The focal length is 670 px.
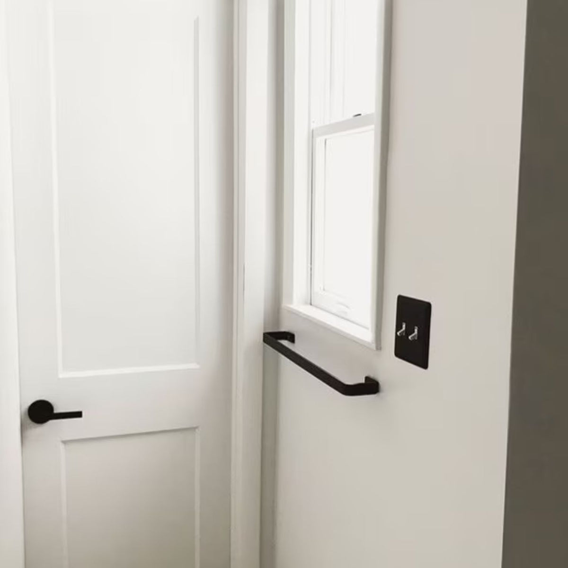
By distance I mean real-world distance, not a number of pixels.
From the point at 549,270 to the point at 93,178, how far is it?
4.55ft

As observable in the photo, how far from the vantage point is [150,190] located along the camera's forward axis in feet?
5.59

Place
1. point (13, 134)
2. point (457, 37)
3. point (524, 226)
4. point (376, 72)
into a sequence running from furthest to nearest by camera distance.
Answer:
1. point (13, 134)
2. point (376, 72)
3. point (457, 37)
4. point (524, 226)

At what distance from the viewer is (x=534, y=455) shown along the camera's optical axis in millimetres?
466

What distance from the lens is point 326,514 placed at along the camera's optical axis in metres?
1.47

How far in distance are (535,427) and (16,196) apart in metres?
1.42

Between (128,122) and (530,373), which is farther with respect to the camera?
(128,122)

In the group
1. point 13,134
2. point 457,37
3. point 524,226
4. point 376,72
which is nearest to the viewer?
point 524,226

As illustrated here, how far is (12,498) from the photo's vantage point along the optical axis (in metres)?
1.61

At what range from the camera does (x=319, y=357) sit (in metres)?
1.49

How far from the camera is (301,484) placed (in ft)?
5.31

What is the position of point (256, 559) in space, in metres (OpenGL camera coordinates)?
(-0.08, -0.76, -1.86)

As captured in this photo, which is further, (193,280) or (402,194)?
(193,280)

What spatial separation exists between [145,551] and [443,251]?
4.20 ft

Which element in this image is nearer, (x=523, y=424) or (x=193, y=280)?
(x=523, y=424)

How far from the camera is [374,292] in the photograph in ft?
3.89

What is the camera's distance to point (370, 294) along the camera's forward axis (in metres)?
1.27

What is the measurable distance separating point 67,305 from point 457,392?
1060 mm

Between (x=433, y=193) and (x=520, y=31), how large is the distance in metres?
0.27

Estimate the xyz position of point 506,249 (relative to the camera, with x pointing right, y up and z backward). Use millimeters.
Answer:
(282, 43, -851)

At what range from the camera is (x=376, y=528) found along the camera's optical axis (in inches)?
49.1

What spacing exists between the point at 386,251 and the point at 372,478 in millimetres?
431

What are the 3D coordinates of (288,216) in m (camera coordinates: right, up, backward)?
(0.01, 0.17, -1.64)
